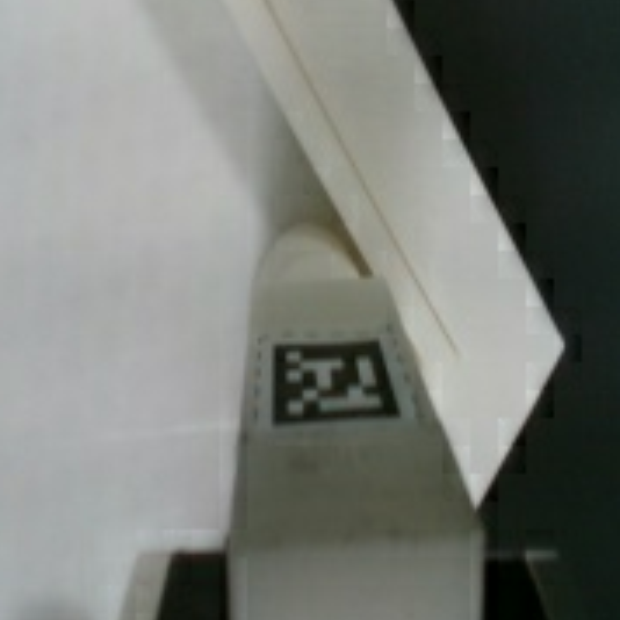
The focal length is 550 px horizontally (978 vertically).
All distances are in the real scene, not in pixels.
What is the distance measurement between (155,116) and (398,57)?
6.5 centimetres

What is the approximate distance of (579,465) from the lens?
0.178 metres

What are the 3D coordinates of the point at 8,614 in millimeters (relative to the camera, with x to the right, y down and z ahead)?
(-87, 50, 160)

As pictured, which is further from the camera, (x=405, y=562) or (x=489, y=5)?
(x=489, y=5)

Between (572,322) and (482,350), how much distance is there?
5.0 cm

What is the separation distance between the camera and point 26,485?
0.511 ft

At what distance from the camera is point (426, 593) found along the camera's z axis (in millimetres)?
62

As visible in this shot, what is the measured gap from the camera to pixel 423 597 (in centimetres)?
6.2

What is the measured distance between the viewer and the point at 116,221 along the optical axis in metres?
0.149

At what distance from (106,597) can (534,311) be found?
128 mm

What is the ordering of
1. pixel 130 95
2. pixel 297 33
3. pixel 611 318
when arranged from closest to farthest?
pixel 297 33 → pixel 130 95 → pixel 611 318

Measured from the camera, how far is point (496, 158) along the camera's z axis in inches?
6.36

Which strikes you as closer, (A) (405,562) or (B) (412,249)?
(A) (405,562)

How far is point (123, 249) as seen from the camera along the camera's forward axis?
15.0 centimetres

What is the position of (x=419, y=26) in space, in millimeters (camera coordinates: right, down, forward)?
(31, -45, 154)

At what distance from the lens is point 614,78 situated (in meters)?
0.163

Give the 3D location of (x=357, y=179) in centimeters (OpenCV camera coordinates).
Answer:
(1.1, -1.7, 12.9)

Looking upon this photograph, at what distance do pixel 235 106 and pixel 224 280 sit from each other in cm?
2.7

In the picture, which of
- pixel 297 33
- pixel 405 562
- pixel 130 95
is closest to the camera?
pixel 405 562

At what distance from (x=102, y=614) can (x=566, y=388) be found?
14.6 cm

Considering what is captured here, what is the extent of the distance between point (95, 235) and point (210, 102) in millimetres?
37

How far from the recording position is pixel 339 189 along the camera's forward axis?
0.129m

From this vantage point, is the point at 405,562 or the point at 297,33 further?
the point at 297,33
